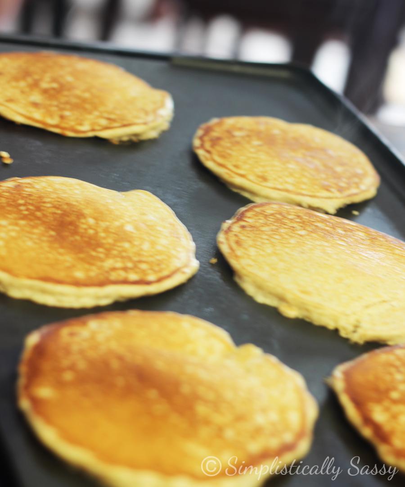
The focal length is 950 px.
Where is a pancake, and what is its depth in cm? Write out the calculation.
Pixel: (285, 162)
Endpoints: (195, 140), (377, 184)
Apparent span = sqrt((377 - 195)^2 + (184 - 140)^2) = 187 px
True span ≈ 11.0 cm
Depth = focal length * true span / apparent span = 950 * 11.0 / 187 = 55.9 cm
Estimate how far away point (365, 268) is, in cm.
48.0
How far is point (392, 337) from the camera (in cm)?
45.3
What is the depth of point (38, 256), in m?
0.441
